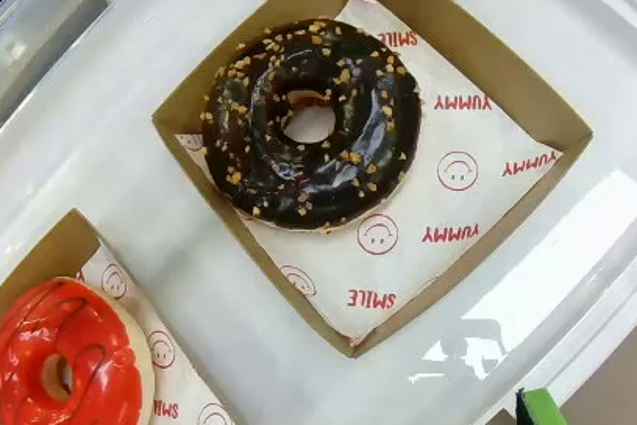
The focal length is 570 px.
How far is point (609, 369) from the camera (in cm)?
21.8
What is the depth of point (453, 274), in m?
0.223
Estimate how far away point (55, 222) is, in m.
0.281
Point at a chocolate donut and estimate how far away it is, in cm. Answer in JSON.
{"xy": [292, 183], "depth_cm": 22.5}
